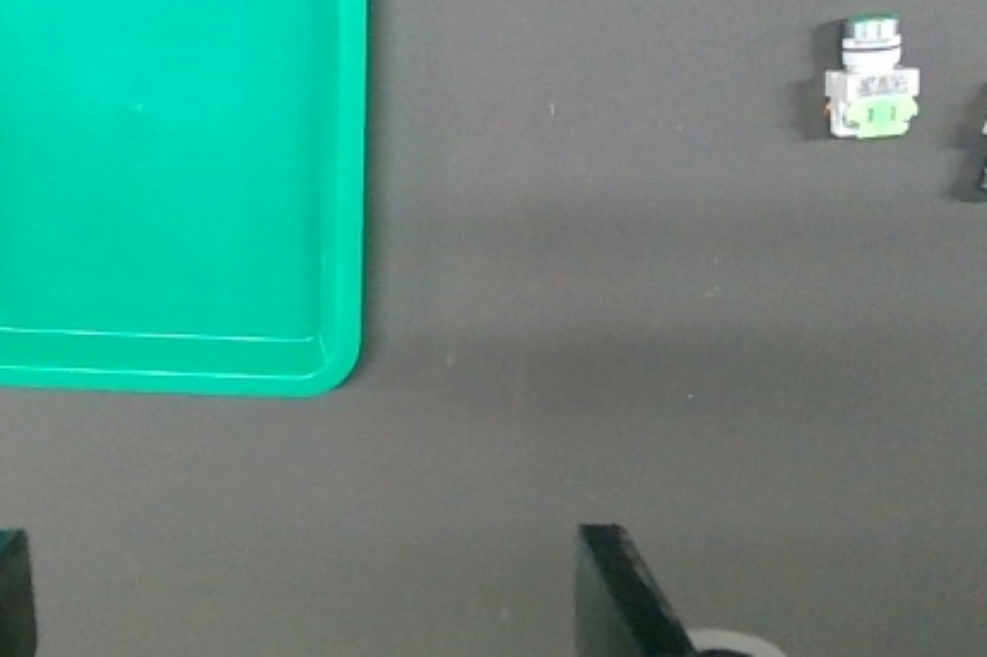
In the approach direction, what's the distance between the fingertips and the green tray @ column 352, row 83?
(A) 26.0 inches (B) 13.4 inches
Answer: (B)
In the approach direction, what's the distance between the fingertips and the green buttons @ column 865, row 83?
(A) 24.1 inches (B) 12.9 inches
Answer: (B)
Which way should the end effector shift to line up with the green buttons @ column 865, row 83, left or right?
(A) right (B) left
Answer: (A)
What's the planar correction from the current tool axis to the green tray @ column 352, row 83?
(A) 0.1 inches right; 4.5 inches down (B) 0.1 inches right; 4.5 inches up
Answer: (B)
